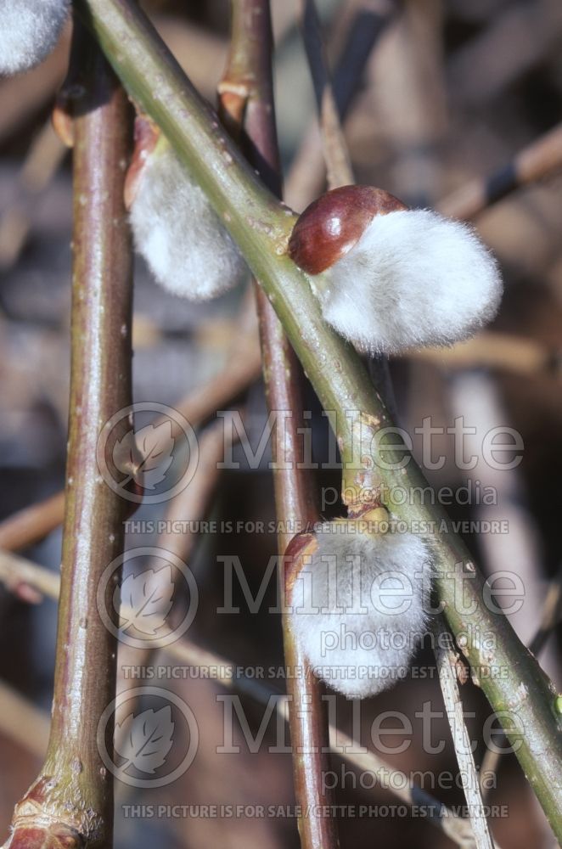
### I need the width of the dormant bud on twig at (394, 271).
1.0 centimeters

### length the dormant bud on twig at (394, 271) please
1.4 centimeters

